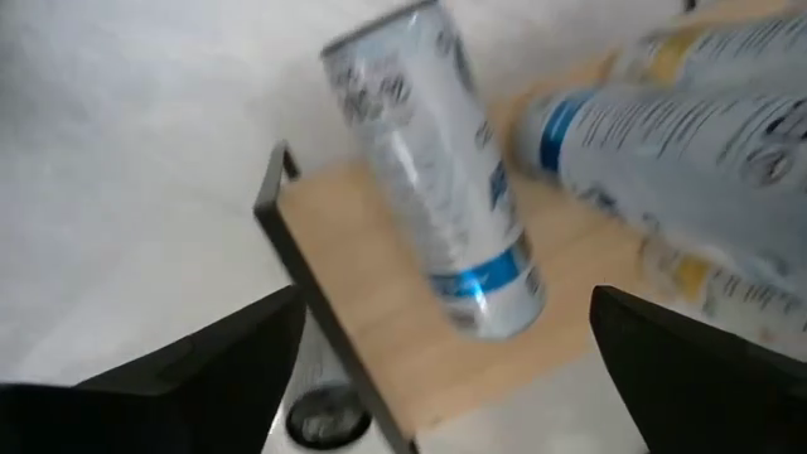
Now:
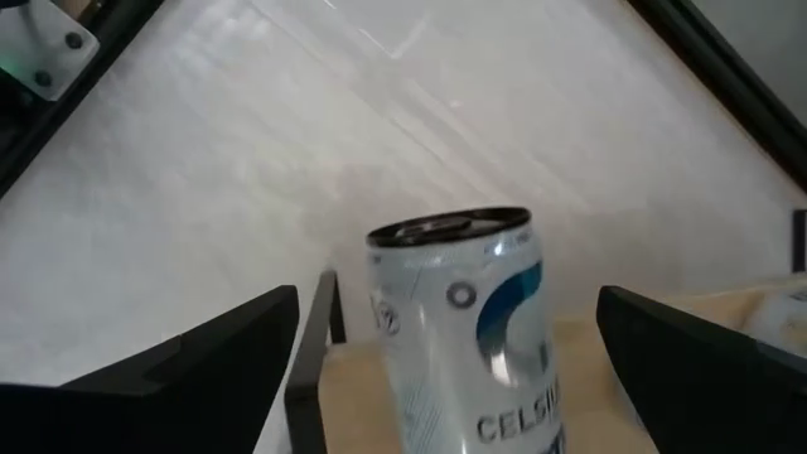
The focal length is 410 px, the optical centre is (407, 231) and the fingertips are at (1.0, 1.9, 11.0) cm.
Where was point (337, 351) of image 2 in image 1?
[294, 186]
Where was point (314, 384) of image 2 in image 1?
[276, 205]
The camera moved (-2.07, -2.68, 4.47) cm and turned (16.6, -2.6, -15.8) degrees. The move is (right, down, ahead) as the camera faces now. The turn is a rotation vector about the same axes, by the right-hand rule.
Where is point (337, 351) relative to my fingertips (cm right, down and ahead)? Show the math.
Match in image 1: (294, 186)
Lens distortion: small
With the camera's turn undone = (294, 186) rotated by (-16.6, 2.6, 15.8) degrees = (314, 278)
Parallax in y = 278 − 351 = -73 px
Pixels from centre = 278 − 231 = 47 px
Depth = (focal length × move down − pixels from centre × move ahead) ÷ parallax = (410 × (-2.68) − 47 × 4.47) ÷ (-73) = (-1098.8 − 210.09) ÷ (-73) = -1308.89 ÷ (-73) = 17.9 cm
Right of the camera = (x − centre x) × depth ÷ focal length = (337 − 407) × 17.9 ÷ 410 = -3.1 cm
Down from the camera = (y − centre y) × depth ÷ focal length = (351 − 231) × 17.9 ÷ 410 = 5.2 cm
From the fingertips = (right, down, depth) − fingertips = (-3.1, 5.2, 17.9) − (1.0, 1.9, 11.0) = (-4.1, 3.3, 6.9) cm
Is that point where the fingertips would close? no
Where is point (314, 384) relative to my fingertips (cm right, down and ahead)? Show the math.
Match in image 1: (276, 205)
Lens distortion: small
With the camera's turn undone = (276, 205) rotated by (-16.6, 2.6, 15.8) degrees = (290, 291)
Parallax in y = 291 − 384 = -93 px
Pixels from centre = 291 − 231 = 60 px
Depth = (focal length × move down − pixels from centre × move ahead) ÷ parallax = (410 × (-2.68) − 60 × 4.47) ÷ (-93) = (-1098.8 − 268.2) ÷ (-93) = -1367 ÷ (-93) = 14.7 cm
Right of the camera = (x − centre x) × depth ÷ focal length = (314 − 407) × 14.7 ÷ 410 = -3.3 cm
Down from the camera = (y − centre y) × depth ÷ focal length = (384 − 231) × 14.7 ÷ 410 = 5.5 cm
From the fingertips = (right, down, depth) − fingertips = (-3.3, 5.5, 14.7) − (1.0, 1.9, 11.0) = (-4.3, 3.6, 3.7) cm
Is that point where the fingertips would close? no
